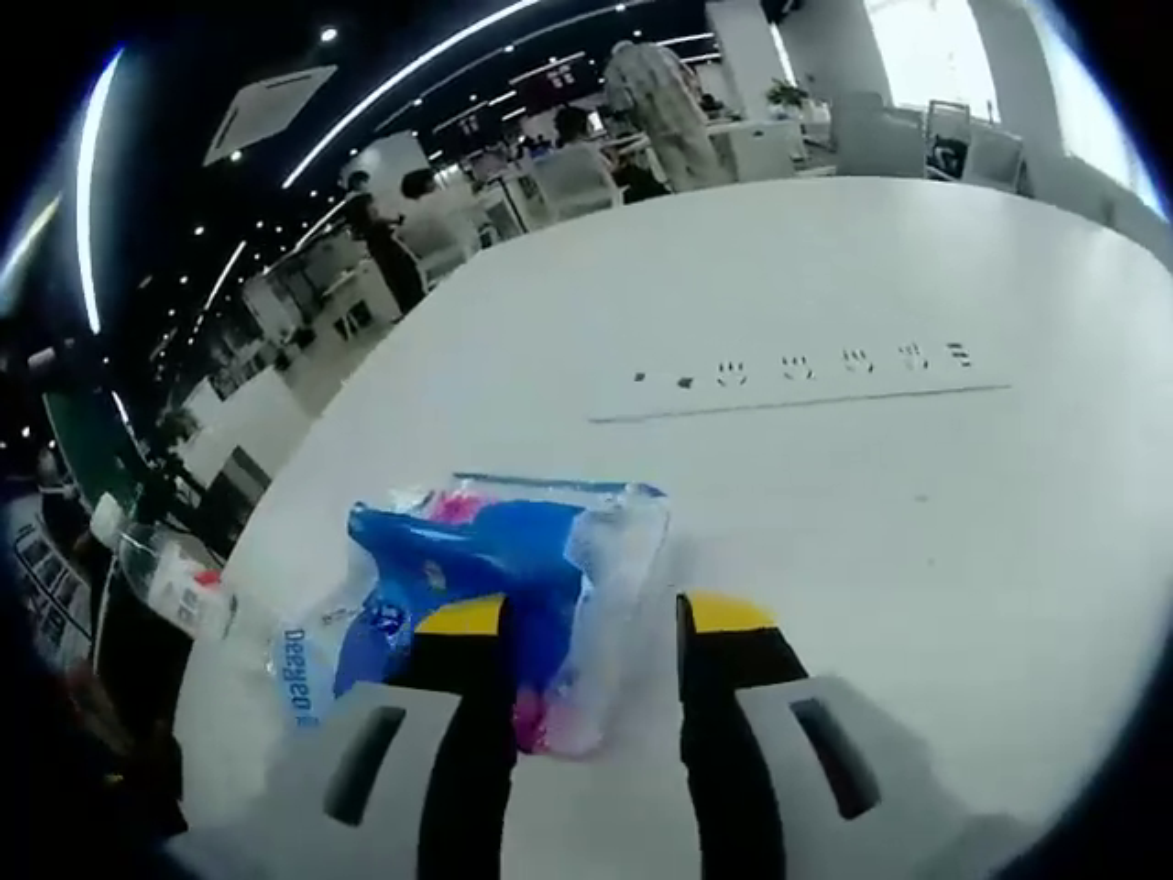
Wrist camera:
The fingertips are 2.9 cm off the table.
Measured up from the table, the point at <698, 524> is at 0.0 cm.
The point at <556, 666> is 4.7 cm above the table.
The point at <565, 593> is 5.9 cm above the table.
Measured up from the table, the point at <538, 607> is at 5.7 cm.
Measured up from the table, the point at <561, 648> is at 4.9 cm.
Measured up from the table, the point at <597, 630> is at 4.7 cm.
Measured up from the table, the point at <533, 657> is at 4.9 cm.
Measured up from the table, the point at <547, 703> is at 4.2 cm.
